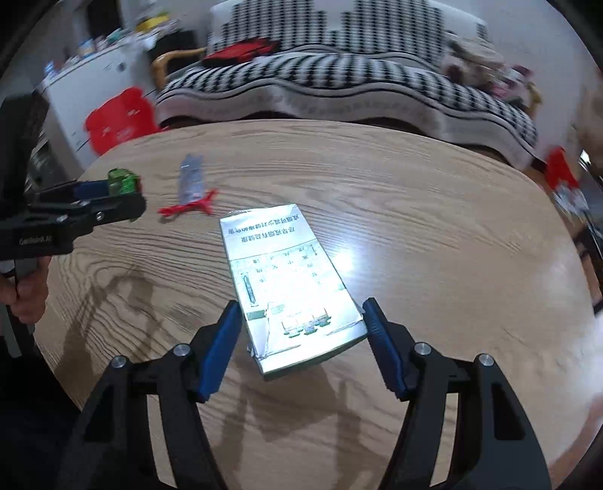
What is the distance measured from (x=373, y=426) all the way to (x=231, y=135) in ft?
1.49

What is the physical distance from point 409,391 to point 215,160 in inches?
14.43

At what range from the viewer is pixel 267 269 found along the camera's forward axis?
0.423 ft

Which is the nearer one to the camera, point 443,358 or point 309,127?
point 443,358

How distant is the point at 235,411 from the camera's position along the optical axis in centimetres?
13.8

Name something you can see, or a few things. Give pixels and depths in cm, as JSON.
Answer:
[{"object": "silver carton", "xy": [286, 283], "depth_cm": 12.4}, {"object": "table", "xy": [433, 225], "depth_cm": 22.9}, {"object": "green shell", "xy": [123, 181], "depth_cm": 13.9}]

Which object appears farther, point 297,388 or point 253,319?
point 297,388

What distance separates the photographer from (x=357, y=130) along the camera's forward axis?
355mm

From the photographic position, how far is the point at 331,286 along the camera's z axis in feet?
0.41

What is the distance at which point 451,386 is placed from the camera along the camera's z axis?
6.0 centimetres

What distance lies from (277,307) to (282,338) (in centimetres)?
1.7

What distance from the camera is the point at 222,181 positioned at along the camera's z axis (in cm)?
29.1

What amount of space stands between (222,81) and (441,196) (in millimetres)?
847

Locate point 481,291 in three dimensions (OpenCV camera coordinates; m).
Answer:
(0.180, 0.045, 0.178)

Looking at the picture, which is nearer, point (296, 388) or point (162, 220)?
point (296, 388)

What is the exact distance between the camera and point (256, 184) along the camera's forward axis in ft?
0.92

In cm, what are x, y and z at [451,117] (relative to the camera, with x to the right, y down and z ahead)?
(49.3, -43.0, 55.6)

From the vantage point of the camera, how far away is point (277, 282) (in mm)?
124
